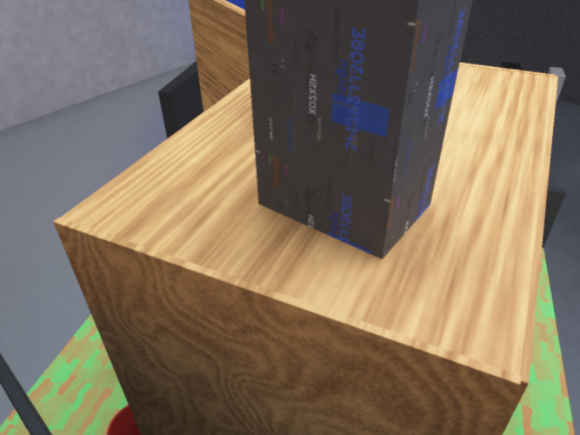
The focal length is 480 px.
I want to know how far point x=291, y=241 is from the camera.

29.6 cm

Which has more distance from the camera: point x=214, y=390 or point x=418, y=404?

Point x=214, y=390

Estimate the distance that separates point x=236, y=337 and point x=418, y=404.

11.4 cm

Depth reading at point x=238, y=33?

73.6 cm

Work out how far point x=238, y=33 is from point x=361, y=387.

61.3 cm

